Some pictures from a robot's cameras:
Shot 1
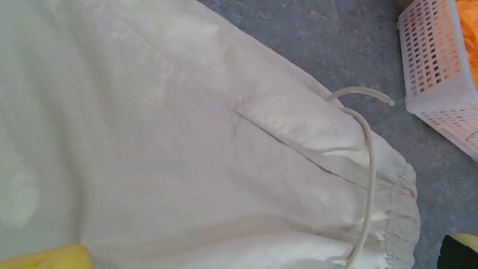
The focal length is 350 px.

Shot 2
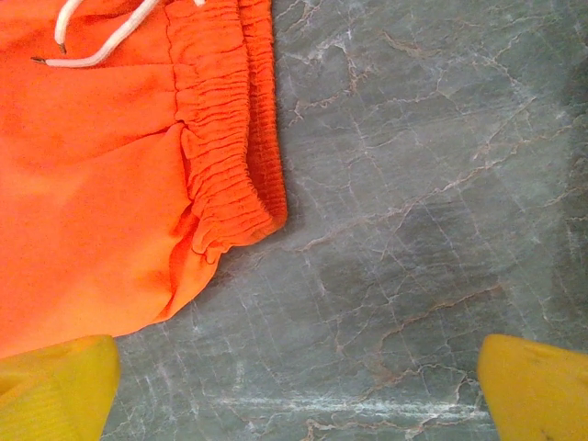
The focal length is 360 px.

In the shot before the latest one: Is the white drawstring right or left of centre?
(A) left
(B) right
B
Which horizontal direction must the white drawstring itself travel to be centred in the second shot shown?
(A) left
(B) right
B
